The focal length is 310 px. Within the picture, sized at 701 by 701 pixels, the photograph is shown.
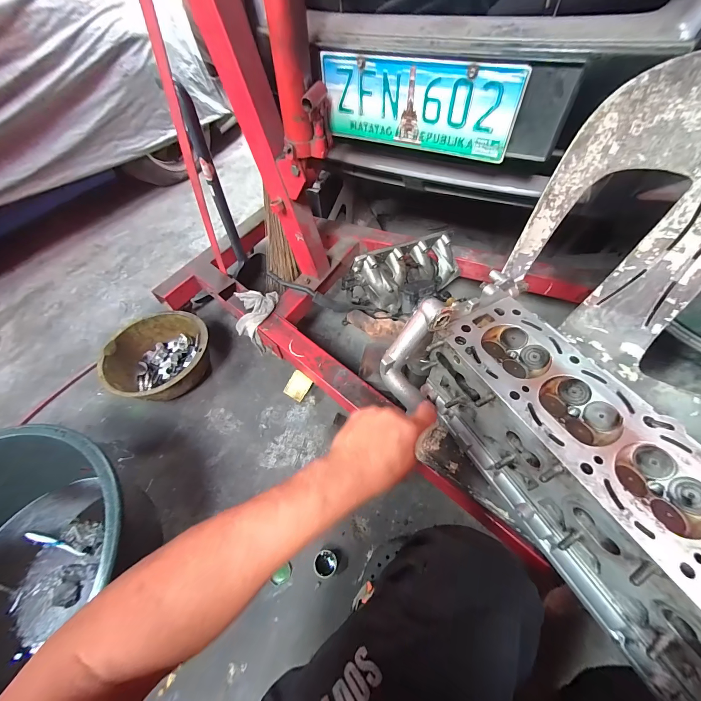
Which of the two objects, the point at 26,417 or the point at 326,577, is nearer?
the point at 326,577

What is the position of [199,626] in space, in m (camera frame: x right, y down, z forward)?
(-0.112, 0.205, 0.228)

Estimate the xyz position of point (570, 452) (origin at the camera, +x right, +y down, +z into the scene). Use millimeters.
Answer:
(222, 103, 310)

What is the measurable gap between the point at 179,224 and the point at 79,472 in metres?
1.192

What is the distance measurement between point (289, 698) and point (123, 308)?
1.375 m

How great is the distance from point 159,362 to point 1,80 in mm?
1147

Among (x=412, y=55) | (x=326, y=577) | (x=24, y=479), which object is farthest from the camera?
(x=24, y=479)

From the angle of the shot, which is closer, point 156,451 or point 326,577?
point 326,577

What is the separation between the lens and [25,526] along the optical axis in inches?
33.27

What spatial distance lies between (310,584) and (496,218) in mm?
1419

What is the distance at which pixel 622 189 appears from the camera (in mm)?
910

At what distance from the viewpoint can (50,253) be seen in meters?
1.497

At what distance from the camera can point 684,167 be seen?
39.0 centimetres

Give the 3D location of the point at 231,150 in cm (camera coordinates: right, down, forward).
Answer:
(-75.5, -127.6, 195.4)

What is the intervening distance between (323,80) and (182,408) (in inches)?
37.67

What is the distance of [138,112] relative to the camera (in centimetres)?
146.2

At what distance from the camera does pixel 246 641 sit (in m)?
0.647

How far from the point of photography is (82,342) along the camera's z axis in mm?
1185

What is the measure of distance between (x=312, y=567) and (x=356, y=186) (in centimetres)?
121.7

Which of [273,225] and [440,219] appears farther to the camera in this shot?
[440,219]

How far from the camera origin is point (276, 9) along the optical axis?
0.500 metres

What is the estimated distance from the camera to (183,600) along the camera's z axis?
0.734 ft

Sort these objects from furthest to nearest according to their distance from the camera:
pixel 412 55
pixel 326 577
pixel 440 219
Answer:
pixel 440 219
pixel 326 577
pixel 412 55
